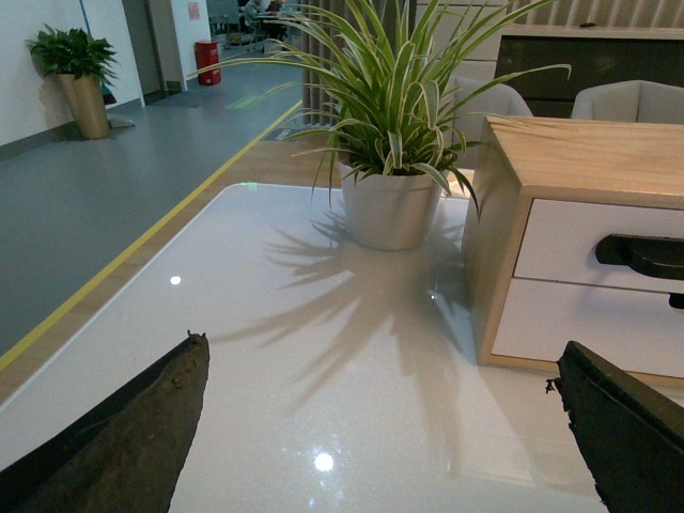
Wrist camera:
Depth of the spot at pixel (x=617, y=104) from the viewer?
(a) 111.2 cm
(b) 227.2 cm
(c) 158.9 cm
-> (a)
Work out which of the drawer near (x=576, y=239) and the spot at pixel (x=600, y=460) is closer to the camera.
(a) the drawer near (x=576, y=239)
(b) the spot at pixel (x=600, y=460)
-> (b)
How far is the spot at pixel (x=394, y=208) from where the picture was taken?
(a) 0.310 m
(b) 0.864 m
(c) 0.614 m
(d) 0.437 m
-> (c)
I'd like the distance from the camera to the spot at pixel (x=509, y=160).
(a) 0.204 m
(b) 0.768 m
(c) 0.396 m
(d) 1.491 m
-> (c)
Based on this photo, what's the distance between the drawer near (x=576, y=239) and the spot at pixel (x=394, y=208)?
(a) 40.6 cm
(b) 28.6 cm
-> (b)
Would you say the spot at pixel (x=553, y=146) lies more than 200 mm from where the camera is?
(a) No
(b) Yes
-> (b)
